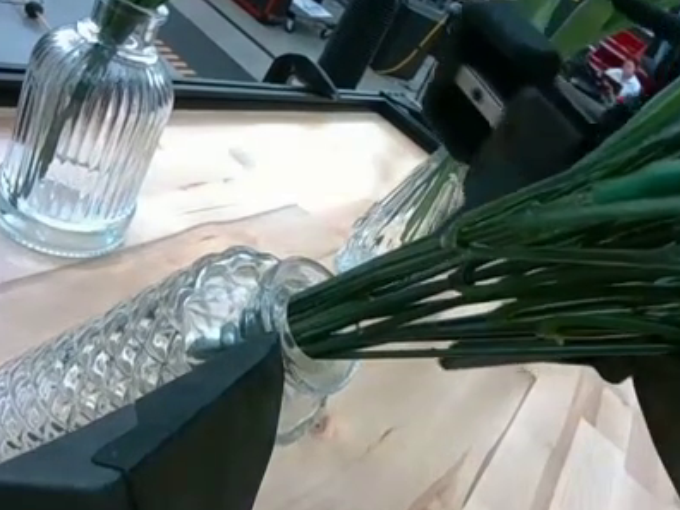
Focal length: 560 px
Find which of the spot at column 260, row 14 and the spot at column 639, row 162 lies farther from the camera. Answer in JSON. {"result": "spot at column 260, row 14"}
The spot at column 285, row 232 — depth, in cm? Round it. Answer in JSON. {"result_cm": 41}
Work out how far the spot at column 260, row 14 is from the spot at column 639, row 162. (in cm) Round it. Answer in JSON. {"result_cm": 411}
